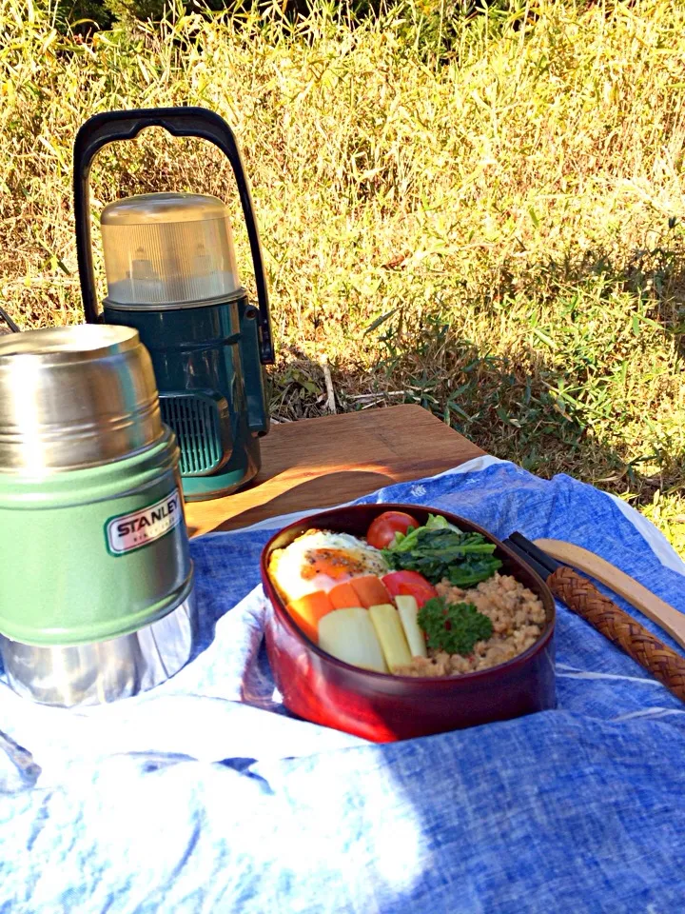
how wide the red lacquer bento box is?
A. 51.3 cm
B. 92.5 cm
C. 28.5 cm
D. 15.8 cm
D. 15.8 cm
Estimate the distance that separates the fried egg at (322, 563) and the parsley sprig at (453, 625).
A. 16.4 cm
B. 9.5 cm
B. 9.5 cm
